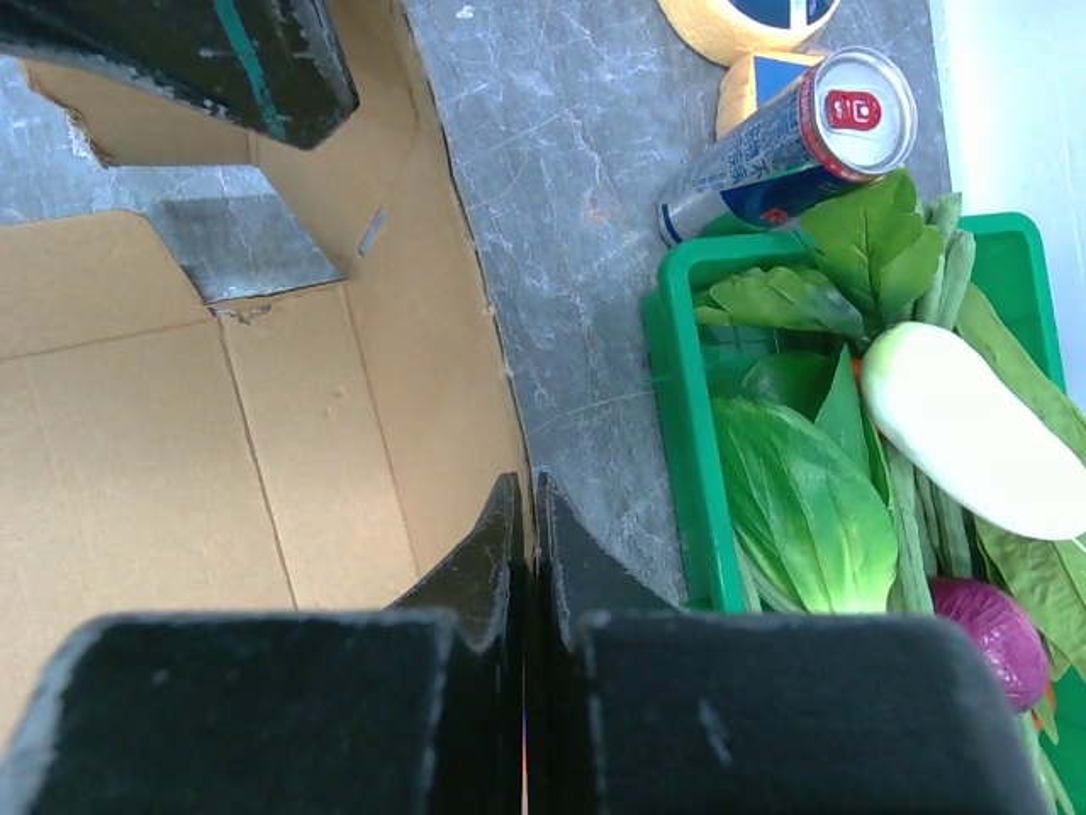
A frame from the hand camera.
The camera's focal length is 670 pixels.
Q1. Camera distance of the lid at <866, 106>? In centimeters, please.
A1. Roughly 26.1 centimeters from the viewpoint.

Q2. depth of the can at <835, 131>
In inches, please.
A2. Its depth is about 10.2 inches.

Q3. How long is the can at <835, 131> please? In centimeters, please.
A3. Roughly 13.6 centimeters at its longest.

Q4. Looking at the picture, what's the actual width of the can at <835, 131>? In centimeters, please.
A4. Something like 4.7 centimeters.

